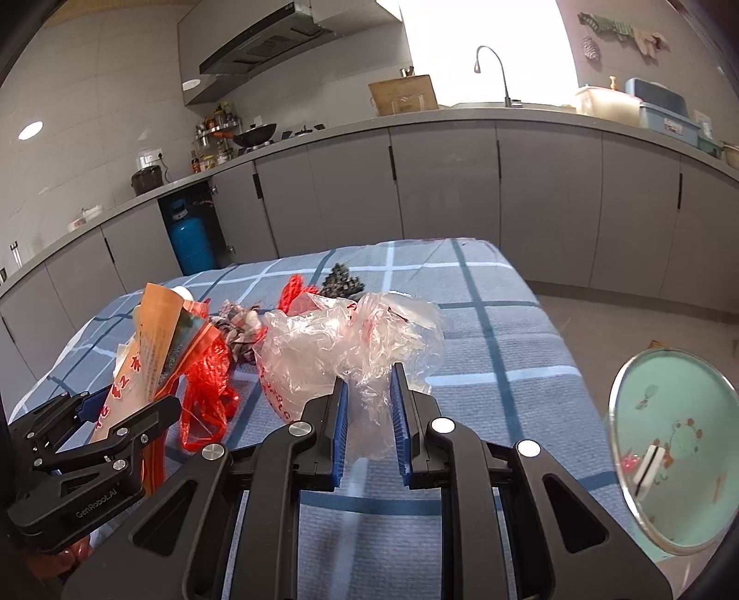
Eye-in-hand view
How far away from the viewer does the spot at (450, 331) sit? Tell me briefly.
Answer: It's roughly 0.264 metres from the lens.
Estimate the distance from the camera to the spot at (394, 60). Tell me briefly.
Answer: Roughly 1.207 metres from the viewpoint.
Can you tell how far the spot at (503, 111) is from the camera? Tell me briefly.
Answer: Depth: 0.757 metres.
Which one's further back, the spot at (176, 456) or the spot at (204, 252)? Tell me briefly.
Answer: The spot at (204, 252), it's more distant.
How far would I have to move to get from the spot at (374, 226) to the spot at (394, 60) in a straight line? Tell me briefly.
Answer: Estimated: 1.077 metres.
Would you say the spot at (362, 503) or the spot at (374, 226) is farther from the camera? Tell me briefly.
Answer: The spot at (374, 226) sits farther back.
